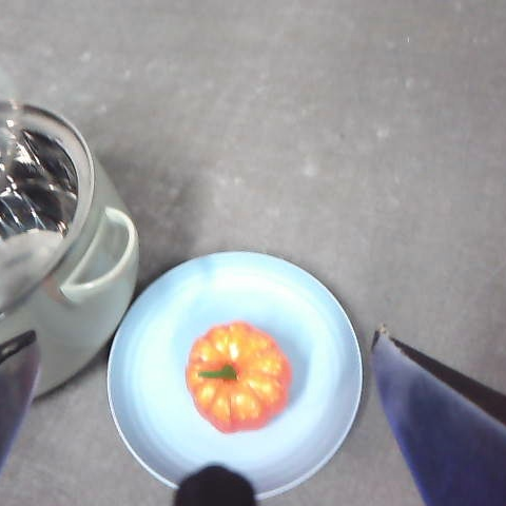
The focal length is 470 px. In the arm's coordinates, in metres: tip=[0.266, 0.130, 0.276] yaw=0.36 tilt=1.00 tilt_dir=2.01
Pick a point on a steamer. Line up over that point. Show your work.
Steamer: at (89, 273)
Going straight down, the gripper lands at: (249, 495)
Error right in the picture ≈ -0.102 m
Error up in the picture ≈ 0.126 m
Picture right, in the arm's axes = (cos(yaw), sin(yaw)) = (cos(0.36), sin(0.36)) = (0.936, 0.352)
Picture up, in the arm's axes = (-sin(yaw), cos(yaw)) = (-0.352, 0.936)
Move = error right * picture right + error up * picture up = -0.102 * (0.936, 0.352) + 0.126 * (-0.352, 0.936) = (-0.140, 0.082) m
Goal = tip + move = (0.266, 0.130) + (-0.140, 0.082) = (0.126, 0.212) m
Length of the move = sqrt((-0.140)^2 + 0.082^2) = 0.162 m
Lined up before the move (within 0.02 m)? 0.162 >= 0.02, so no
